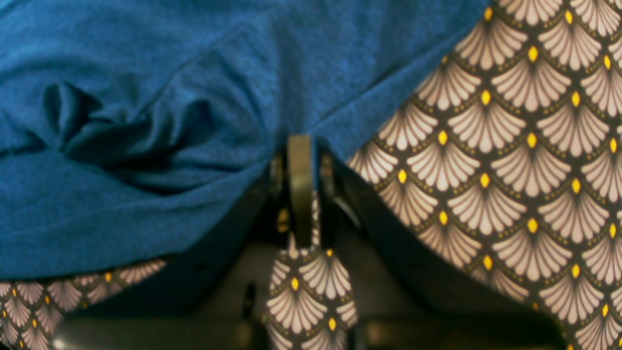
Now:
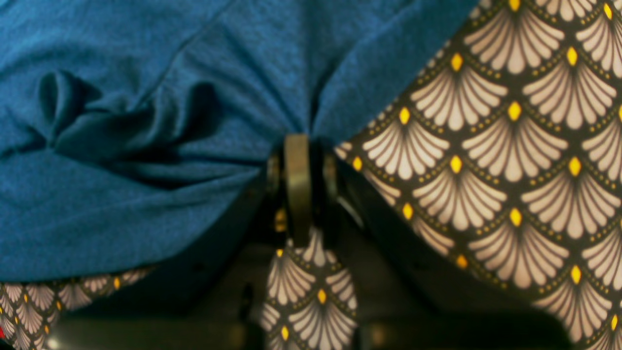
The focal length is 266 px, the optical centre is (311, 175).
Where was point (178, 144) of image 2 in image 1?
[172, 152]
